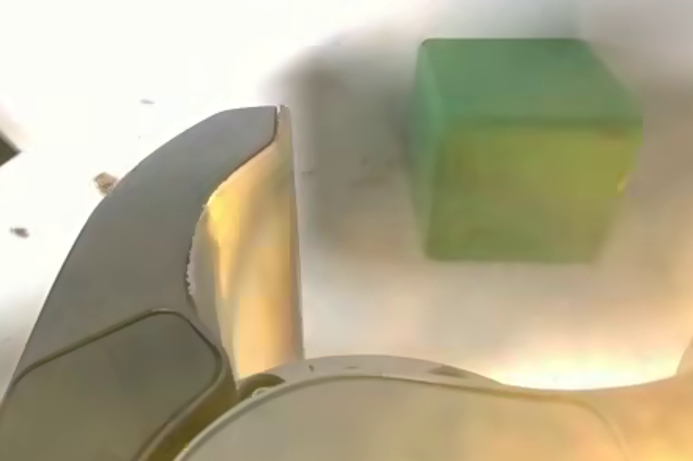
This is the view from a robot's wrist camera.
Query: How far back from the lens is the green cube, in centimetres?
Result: 11.7 cm
